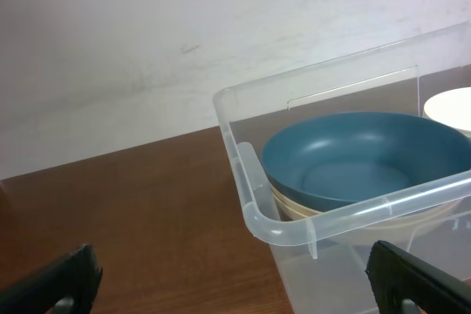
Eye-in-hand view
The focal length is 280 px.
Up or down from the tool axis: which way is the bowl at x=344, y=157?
It's down.

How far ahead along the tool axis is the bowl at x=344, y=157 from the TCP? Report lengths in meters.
About 0.262 m along the axis.

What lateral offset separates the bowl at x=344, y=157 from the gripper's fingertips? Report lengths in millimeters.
That's 142 mm to the right.

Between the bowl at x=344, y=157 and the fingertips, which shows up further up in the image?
The bowl at x=344, y=157 is further up in the image.

